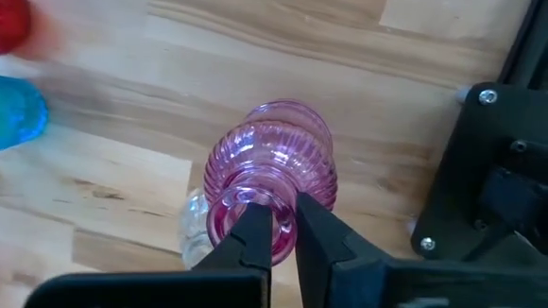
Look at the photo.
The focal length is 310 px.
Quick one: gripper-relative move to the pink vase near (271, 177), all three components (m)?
Move 0.004 m left, 0.010 m up and 0.005 m forward.
